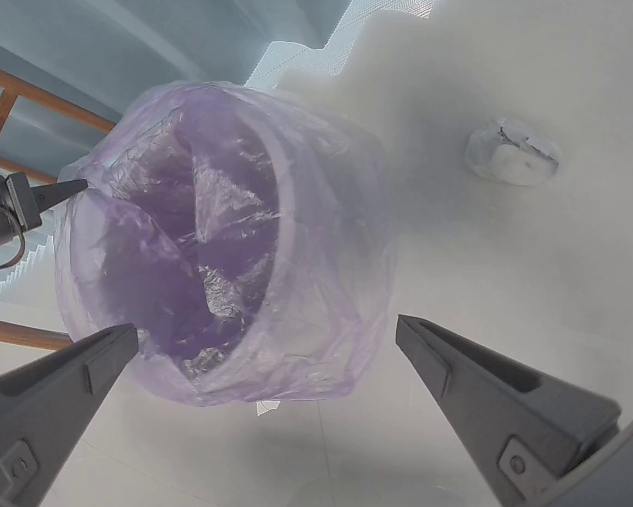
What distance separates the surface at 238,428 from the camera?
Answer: Roughly 37.0 cm
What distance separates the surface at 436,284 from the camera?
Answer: Roughly 31.8 cm
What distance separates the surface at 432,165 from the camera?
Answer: Roughly 34.1 cm
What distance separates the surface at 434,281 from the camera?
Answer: Roughly 32.0 cm
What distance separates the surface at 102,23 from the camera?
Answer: Roughly 28.8 cm
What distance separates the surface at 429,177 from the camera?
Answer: Roughly 34.1 cm
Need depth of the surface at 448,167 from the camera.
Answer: Roughly 33.2 cm
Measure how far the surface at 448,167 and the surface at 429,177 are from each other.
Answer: Roughly 2.7 cm
